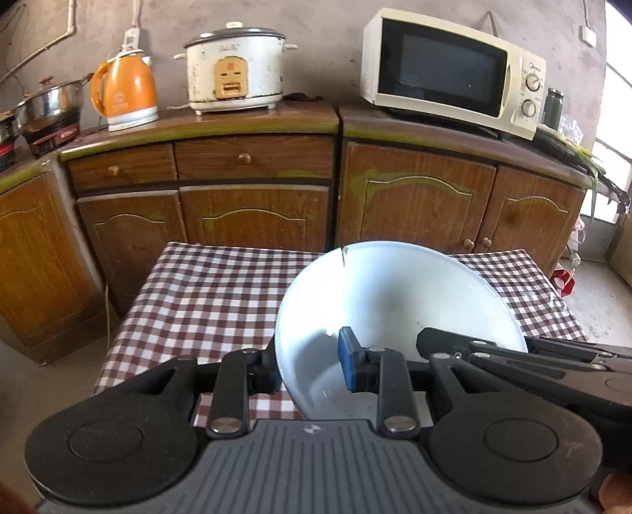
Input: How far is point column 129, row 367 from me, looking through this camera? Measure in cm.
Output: 35.1 centimetres.
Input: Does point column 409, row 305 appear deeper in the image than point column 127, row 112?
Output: No.
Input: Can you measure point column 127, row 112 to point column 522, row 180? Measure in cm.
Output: 105.9 centimetres.
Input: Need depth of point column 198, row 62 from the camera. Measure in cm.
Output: 55.2 centimetres.
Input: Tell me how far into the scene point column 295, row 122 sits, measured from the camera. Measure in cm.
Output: 55.7 centimetres.
